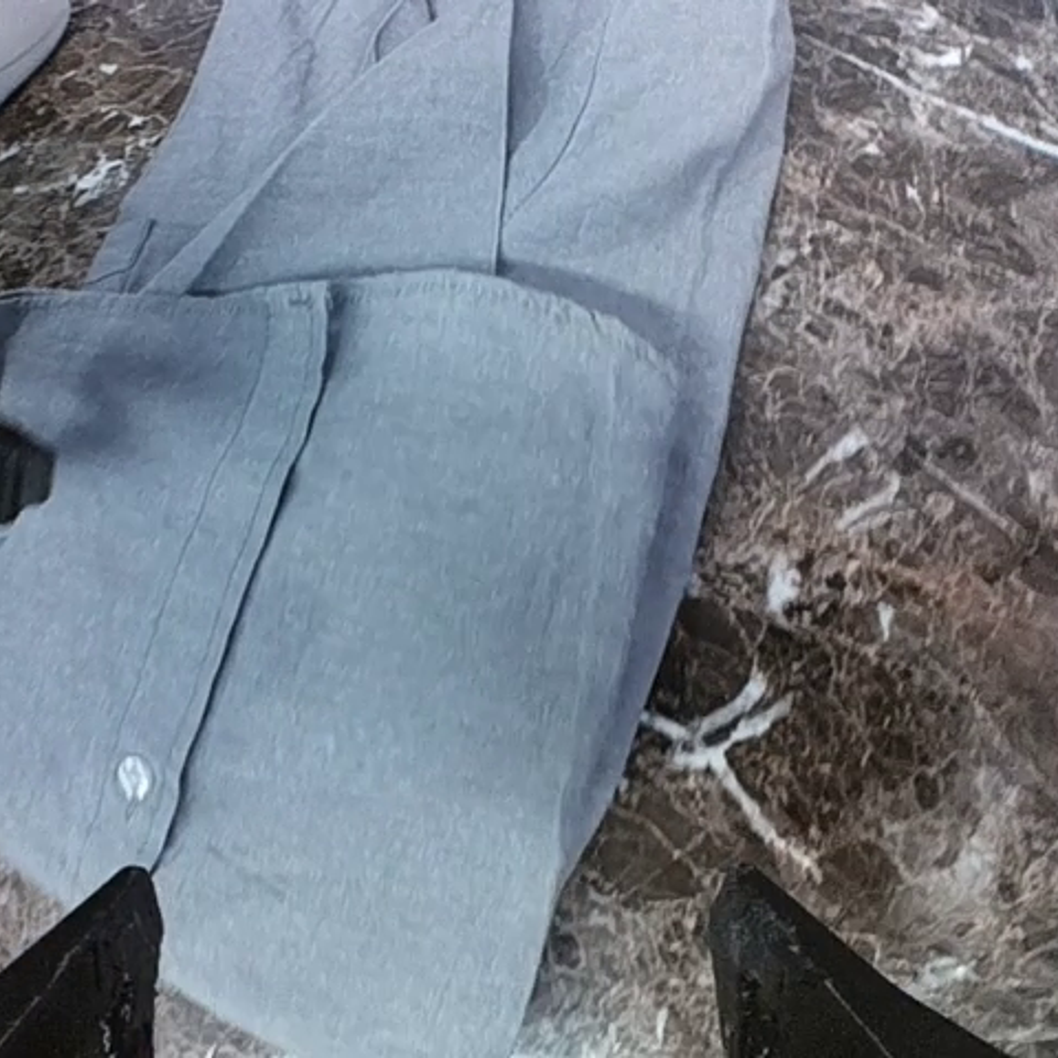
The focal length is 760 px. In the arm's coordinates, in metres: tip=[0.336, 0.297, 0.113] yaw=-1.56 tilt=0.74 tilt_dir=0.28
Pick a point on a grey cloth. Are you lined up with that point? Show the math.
Grey cloth: pixel (378, 397)
Where the gripper would land if lowered vertically: (512, 837)
Gap right in the image ≈ -0.033 m
Gap up in the image ≈ 0.109 m
Image right, in the arm's axes = (cos(yaw), sin(yaw)) = (cos(-1.56), sin(-1.56)) = (0.011, -1.000)
Image up, in the arm's axes = (-sin(yaw), cos(yaw)) = (1.000, 0.011)
Move = gap right × image right + gap up × image up = -0.033 × (0.011, -1.000) + 0.109 × (1.000, 0.011) = (0.109, 0.034) m
New position = tip + move = (0.336, 0.297) + (0.109, 0.034) = (0.445, 0.331) m
Distance to move = √(0.109² + 0.034²) = 0.114 m
Lined up (within 0.02 m)? 0.114 ≥ 0.02, so no
